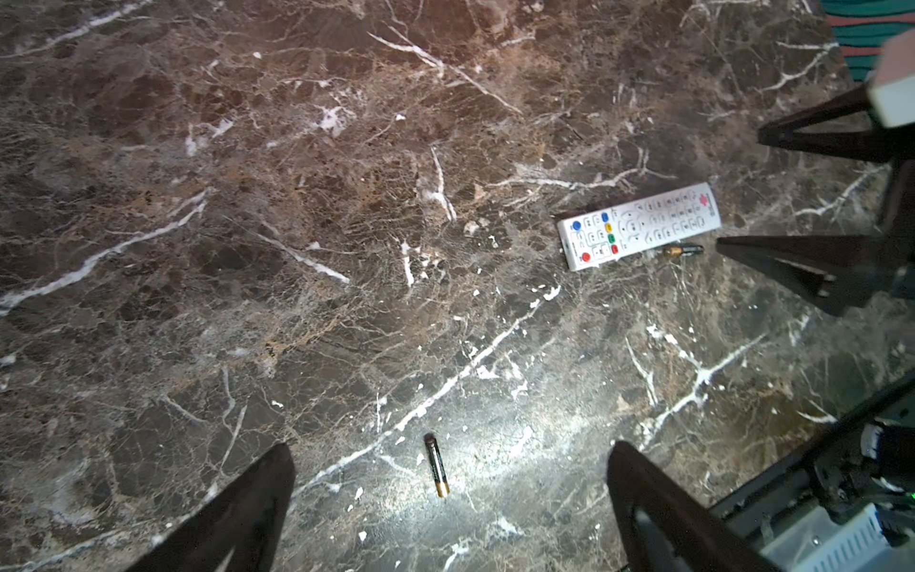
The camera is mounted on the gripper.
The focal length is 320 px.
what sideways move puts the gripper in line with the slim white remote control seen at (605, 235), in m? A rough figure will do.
0.16 metres to the right or so.
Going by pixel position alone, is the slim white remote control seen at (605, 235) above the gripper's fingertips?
Yes.
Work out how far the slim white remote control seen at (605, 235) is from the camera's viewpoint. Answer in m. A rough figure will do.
The depth is 0.32 metres.
